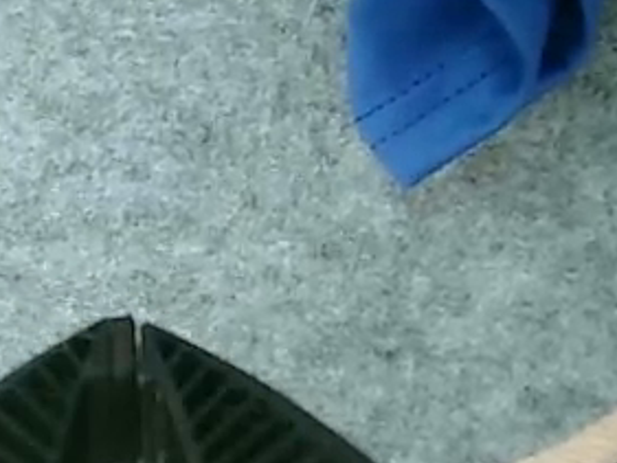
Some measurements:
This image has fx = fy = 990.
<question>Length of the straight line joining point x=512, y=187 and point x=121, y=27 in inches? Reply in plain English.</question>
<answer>The distance is about 3.3 inches.</answer>
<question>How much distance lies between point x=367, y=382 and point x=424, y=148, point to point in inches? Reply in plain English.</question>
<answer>Estimated: 2.2 inches.</answer>
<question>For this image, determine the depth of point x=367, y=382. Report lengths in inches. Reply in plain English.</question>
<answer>About 8.6 inches from the camera.</answer>
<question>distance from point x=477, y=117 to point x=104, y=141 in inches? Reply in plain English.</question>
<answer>Straight line: 3.0 inches.</answer>
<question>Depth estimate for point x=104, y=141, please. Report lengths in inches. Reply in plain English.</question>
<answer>Its depth is about 8.0 inches.</answer>
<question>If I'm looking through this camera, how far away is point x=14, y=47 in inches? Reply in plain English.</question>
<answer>About 7.7 inches.</answer>
